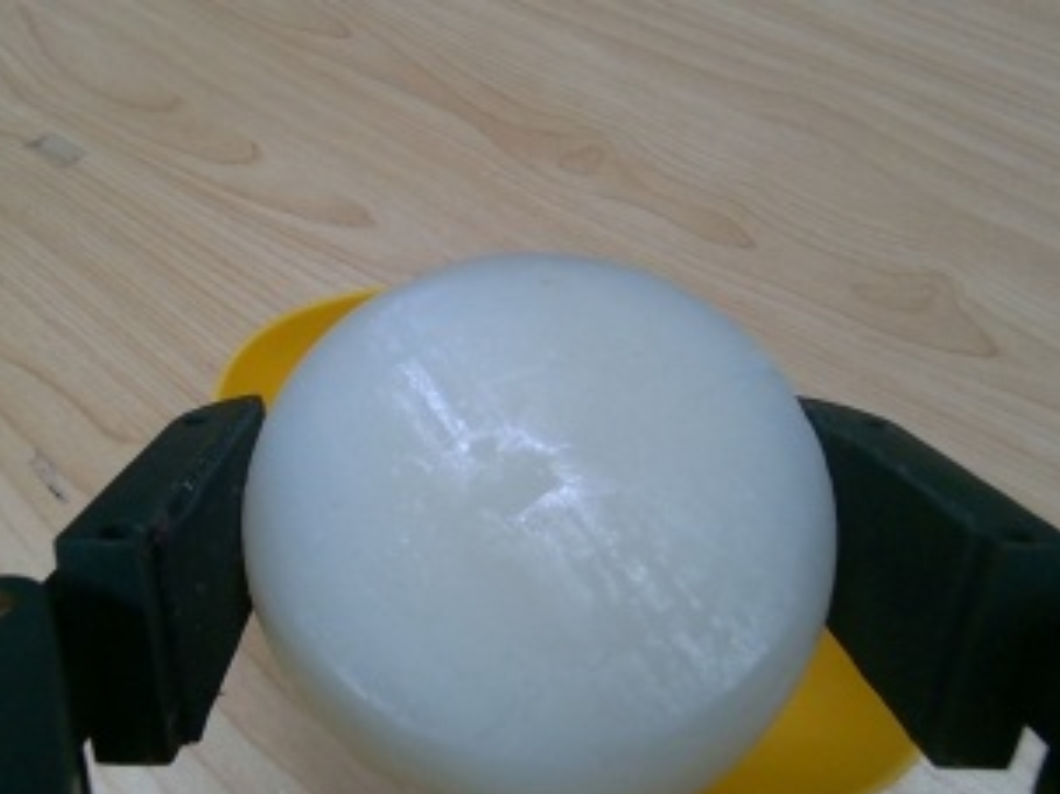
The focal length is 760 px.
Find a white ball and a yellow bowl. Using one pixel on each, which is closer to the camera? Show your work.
White ball: pixel (540, 536), depth ≈ 7.2 cm
Yellow bowl: pixel (834, 750), depth ≈ 10.5 cm
Compare the depths: 7.2 < 10.5
Closer: white ball
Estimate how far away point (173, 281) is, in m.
0.225
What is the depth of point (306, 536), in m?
0.078
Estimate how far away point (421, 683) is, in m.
0.070
